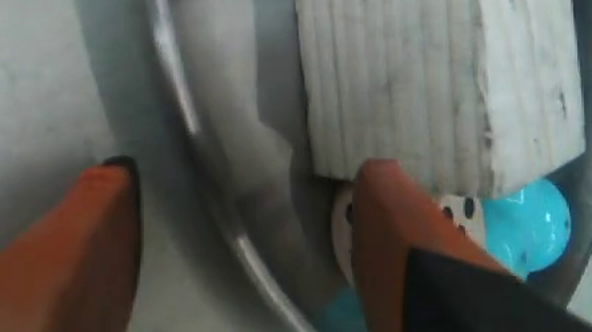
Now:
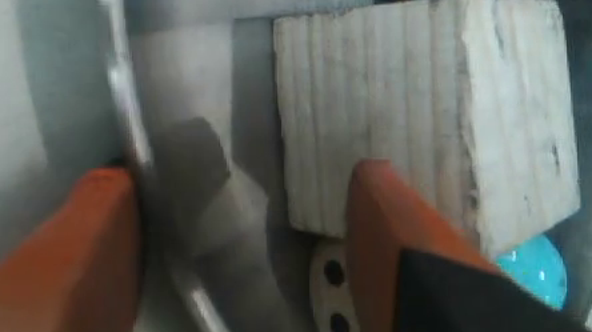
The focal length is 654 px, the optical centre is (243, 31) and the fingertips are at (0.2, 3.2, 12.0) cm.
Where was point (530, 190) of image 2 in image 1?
[539, 132]
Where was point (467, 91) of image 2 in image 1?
[481, 41]
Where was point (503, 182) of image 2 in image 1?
[515, 124]
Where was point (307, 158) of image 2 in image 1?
[330, 111]
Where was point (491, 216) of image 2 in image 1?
[504, 156]
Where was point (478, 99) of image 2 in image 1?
[491, 48]
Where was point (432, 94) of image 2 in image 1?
[448, 46]
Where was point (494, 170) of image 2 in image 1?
[506, 113]
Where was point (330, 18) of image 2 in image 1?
out of view
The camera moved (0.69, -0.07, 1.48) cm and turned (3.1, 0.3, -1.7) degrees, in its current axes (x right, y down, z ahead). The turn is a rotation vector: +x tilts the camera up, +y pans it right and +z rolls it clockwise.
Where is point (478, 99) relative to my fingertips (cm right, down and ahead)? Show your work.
Same point in image 1: (491, 48)
Lens distortion: small
Without the rotation = (491, 48) rotated by (-3.1, -0.3, 1.7) degrees = (487, 91)
Parallax in x = 487 − 478 = 9 px, too small to triangulate
Depth by eye ≈ 12.1 cm
Right of the camera = (x − centre x) × depth / focal length = (478 − 243) × 12.1 / 654 = 4.3 cm
Down from the camera = (y − centre y) × depth / focal length = (99 − 31) × 12.1 / 654 = 1.3 cm
Offset = (right, down, depth) − fingertips = (4.3, 1.3, 12.1) − (0.2, 3.2, 12.0) = (4.1, -1.9, 0.1) cm
Between the fingers? maybe
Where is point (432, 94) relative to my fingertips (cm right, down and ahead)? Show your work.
Same point in image 1: (448, 46)
Lens distortion: small
Without the rotation = (448, 46) rotated by (-3.1, -0.3, 1.7) degrees = (444, 87)
Parallax in x = 444 − 432 = 12 px
Pixels from centre = 444 − 243 = 201 px
Depth = (focal length × move right − pixels from centre × move ahead) / parallax = (654 × 0.69 − 201 × 1.48) / 12 = (451.26 − 297.48) / 12 = 153.78 / 12 = 12.8 cm
Right of the camera = (x − centre x) × depth / focal length = (432 − 243) × 12.8 / 654 = 3.7 cm
Down from the camera = (y − centre y) × depth / focal length = (94 − 31) × 12.8 / 654 = 1.2 cm
Offset = (right, down, depth) − fingertips = (3.7, 1.2, 12.8) − (0.2, 3.2, 12.0) = (3.5, -2.0, 0.8) cm
Between the fingers? maybe
